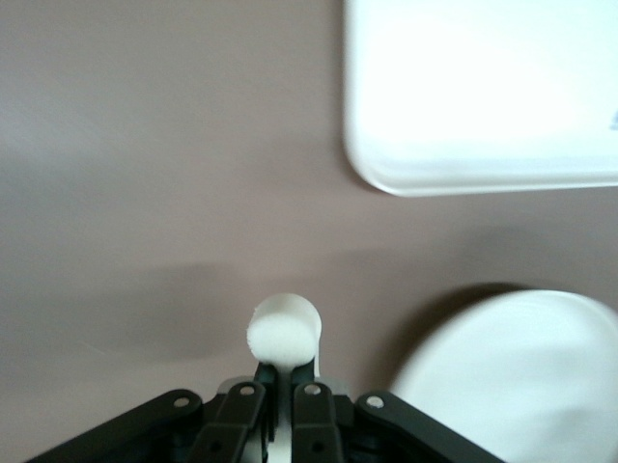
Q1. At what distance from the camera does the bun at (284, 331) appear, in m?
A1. It's roughly 0.127 m from the lens.

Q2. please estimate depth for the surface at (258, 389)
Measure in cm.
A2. Somewhere near 11.8 cm.

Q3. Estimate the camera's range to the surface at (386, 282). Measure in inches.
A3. It's about 9.6 in away.

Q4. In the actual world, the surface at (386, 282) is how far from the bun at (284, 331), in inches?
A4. Approximately 5.1 in.

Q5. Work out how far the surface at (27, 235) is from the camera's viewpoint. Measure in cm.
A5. The camera is 20.2 cm from the surface at (27, 235).

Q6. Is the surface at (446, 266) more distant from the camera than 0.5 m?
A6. No

